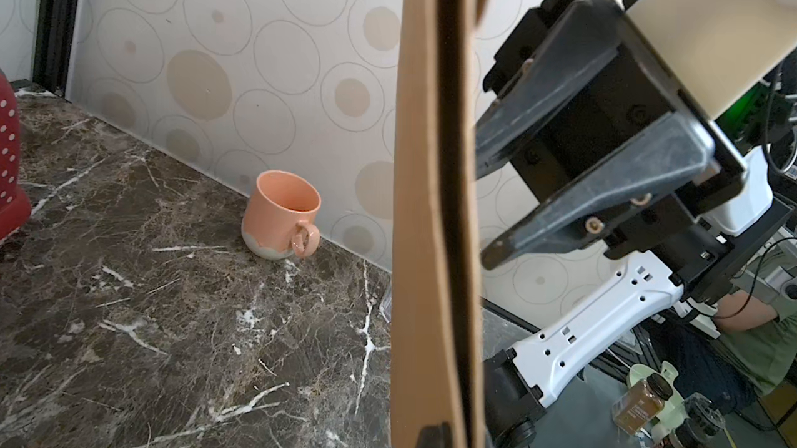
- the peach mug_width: 10.5 cm
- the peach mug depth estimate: 56.0 cm
